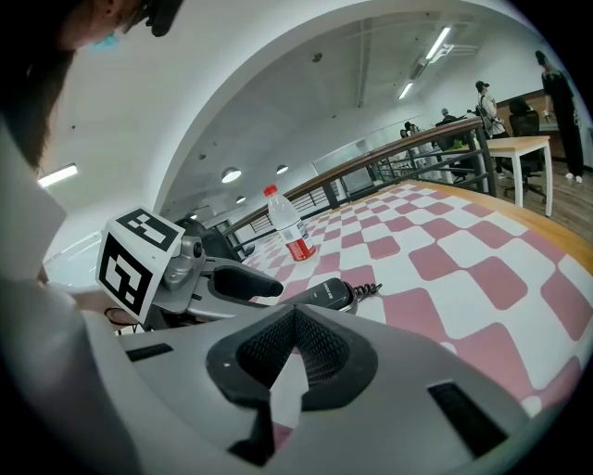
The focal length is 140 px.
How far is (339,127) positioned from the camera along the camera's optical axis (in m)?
4.101

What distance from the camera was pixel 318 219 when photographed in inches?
31.80

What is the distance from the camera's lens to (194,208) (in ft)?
15.273

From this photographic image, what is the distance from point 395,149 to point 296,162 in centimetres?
502.7

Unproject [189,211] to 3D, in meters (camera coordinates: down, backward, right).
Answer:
(-0.971, -4.583, -4.093)

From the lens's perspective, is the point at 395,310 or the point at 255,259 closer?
the point at 395,310

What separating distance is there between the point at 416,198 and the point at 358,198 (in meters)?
0.514

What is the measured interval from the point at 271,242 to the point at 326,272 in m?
0.570

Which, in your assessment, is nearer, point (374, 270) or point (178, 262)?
point (178, 262)

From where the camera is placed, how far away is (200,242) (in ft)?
0.456

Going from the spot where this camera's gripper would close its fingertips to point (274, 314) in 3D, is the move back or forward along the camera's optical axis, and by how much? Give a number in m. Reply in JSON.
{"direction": "back", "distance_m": 0.018}

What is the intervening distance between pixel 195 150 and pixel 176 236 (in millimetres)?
4178

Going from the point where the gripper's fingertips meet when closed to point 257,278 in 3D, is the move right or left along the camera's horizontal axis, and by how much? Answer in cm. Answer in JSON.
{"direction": "left", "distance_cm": 4.5}

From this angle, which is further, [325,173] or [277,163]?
[277,163]

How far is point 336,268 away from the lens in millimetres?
299

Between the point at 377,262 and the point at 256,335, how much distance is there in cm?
26.0

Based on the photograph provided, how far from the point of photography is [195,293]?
0.351 feet

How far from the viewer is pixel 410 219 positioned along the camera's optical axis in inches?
12.30

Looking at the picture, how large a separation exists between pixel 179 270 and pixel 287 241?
0.776 feet

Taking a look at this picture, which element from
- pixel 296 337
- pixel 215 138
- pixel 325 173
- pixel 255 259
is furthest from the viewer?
pixel 215 138

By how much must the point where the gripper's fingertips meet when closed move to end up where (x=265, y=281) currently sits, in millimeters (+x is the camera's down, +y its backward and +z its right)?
(8, -74, -34)

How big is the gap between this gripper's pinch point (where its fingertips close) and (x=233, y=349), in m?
0.061

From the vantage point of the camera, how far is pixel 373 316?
0.157 meters

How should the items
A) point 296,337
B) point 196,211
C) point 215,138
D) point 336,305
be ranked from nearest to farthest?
point 296,337 → point 336,305 → point 215,138 → point 196,211

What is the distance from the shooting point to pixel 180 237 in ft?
0.400

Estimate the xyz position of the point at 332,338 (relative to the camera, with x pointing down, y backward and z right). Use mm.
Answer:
(55, -65, 20)

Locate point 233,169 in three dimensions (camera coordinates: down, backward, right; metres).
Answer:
(-1.592, -2.983, -1.472)
